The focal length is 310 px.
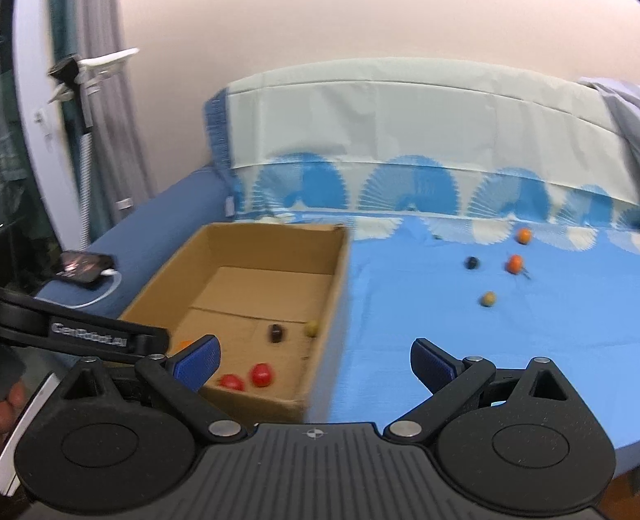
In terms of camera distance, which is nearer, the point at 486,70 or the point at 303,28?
the point at 486,70

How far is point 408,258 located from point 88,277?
602mm

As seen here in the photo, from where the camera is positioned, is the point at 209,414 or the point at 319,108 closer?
the point at 209,414

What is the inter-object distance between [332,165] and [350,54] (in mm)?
373

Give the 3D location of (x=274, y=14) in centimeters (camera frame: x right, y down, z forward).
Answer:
(-13.7, -75.7, 71.4)

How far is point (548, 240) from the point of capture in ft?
2.06

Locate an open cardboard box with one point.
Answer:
(331, 280)

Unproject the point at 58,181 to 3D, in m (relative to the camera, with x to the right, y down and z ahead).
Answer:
(-0.993, -0.310, 0.825)

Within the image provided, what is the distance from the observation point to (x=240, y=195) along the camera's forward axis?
32.16 inches

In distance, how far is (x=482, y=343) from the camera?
421 millimetres

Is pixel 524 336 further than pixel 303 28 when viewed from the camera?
No

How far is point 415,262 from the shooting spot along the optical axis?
61.9cm

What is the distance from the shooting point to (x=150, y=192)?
3.529 feet

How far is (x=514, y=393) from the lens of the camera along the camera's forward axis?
0.06 metres

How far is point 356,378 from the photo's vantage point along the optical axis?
0.41m

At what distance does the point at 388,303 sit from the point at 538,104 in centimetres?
69.2

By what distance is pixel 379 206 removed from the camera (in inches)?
30.88

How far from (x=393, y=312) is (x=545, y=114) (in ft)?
2.29
